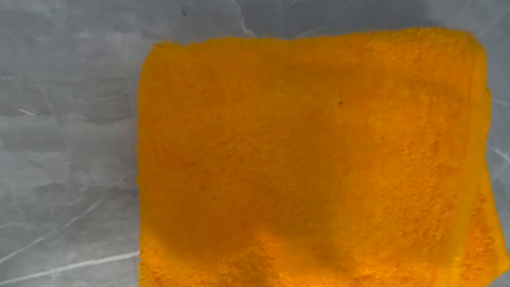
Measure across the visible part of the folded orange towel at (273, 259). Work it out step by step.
Physical size ≈ 14.4 cm
Opposite edges: (140, 266), (506, 248)
Apparent size = sqrt((506 - 140)^2 + (266 - 248)^2) = 366 px
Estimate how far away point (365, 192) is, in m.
0.119
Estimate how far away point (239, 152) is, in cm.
11.0
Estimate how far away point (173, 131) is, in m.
0.109
